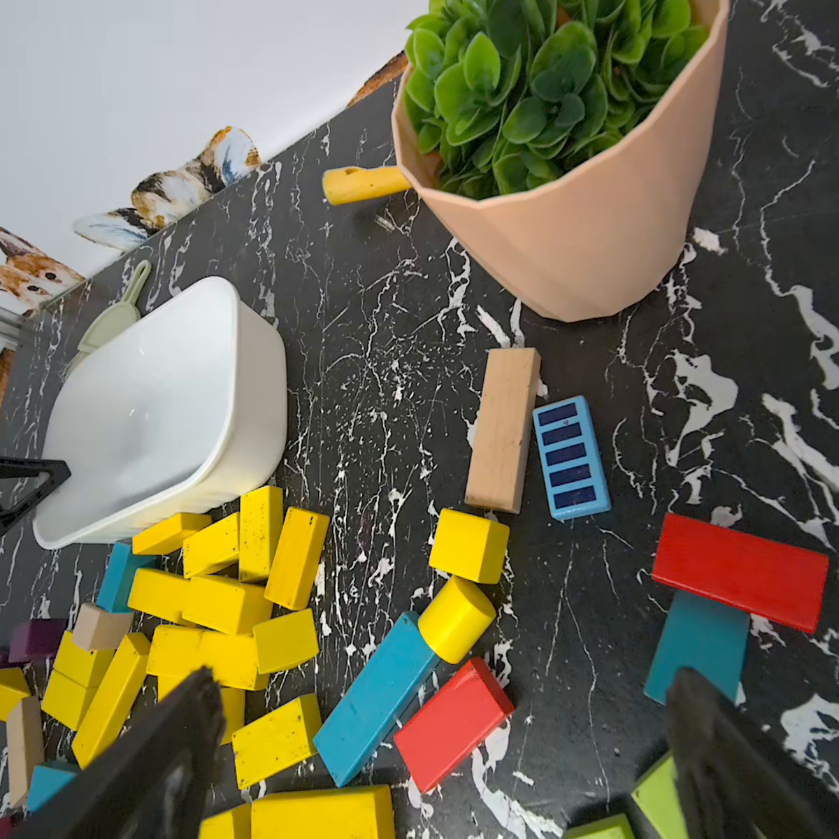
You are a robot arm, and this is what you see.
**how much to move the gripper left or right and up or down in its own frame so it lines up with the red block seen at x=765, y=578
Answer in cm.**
right by 13.0, down by 5.1

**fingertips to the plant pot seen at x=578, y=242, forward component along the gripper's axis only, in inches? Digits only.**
5.7

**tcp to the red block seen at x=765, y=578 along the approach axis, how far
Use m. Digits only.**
0.085

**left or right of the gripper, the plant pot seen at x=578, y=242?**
right

